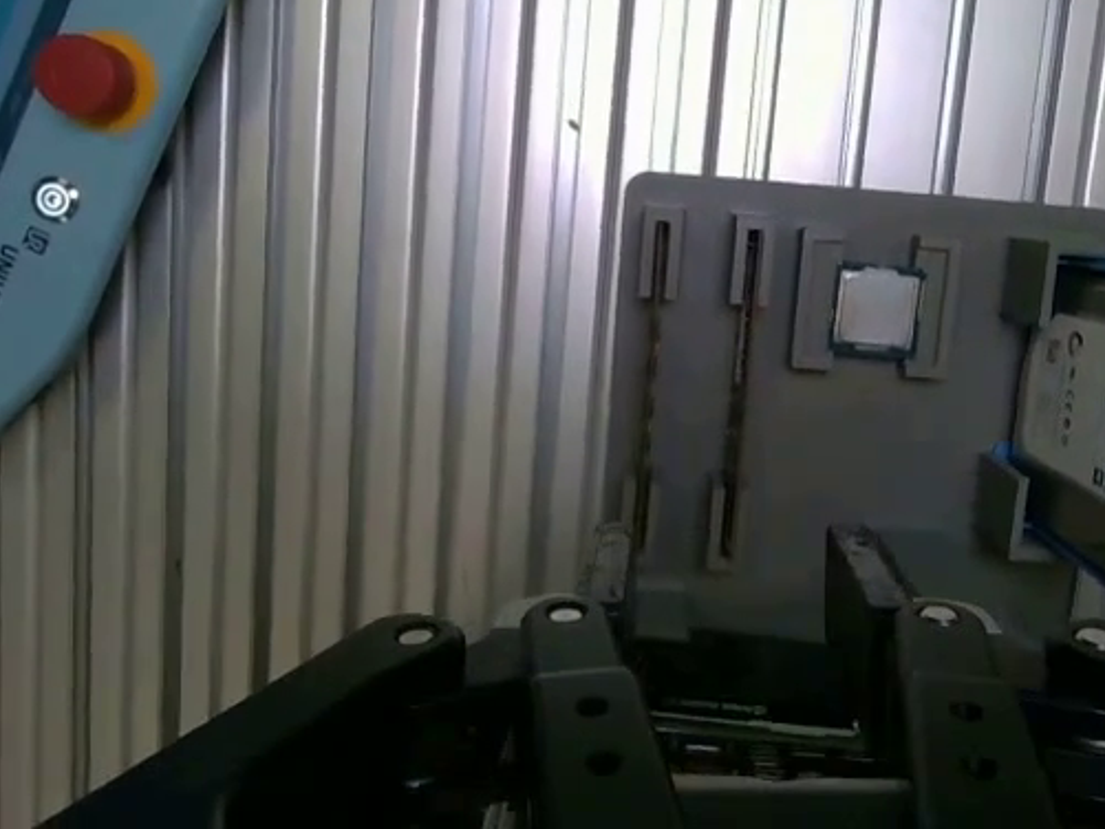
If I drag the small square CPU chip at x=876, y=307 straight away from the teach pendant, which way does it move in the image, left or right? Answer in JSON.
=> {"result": "right"}
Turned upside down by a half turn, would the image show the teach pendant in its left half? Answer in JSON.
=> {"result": "no"}
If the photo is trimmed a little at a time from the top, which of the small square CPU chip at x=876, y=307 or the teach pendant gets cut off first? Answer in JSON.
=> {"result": "the teach pendant"}
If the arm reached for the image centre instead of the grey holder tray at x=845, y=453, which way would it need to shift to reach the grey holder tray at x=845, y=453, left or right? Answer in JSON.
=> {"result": "right"}
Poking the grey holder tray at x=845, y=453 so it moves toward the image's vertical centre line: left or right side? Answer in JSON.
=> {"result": "right"}
